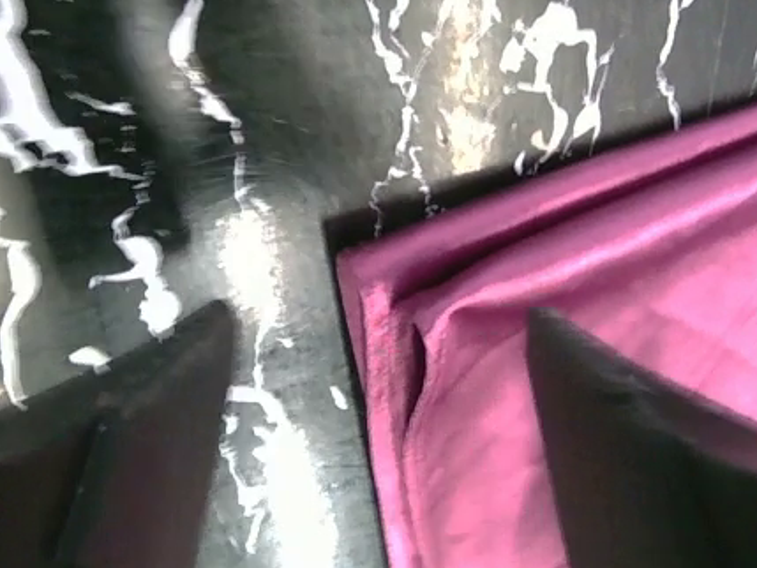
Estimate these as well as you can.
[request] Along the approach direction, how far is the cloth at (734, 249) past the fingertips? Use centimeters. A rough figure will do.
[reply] 7 centimeters
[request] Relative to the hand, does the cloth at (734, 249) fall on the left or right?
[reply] right
